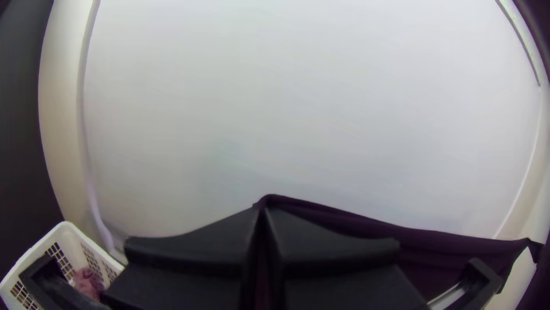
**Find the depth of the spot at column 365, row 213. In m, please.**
0.438 m.

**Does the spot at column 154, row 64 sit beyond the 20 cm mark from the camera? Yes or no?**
Yes.

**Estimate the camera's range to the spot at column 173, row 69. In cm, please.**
38.3 cm.

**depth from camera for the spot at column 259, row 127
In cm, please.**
40.6 cm.

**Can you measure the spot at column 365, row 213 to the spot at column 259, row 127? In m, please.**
0.338 m.

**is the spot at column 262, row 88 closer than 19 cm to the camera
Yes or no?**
No.

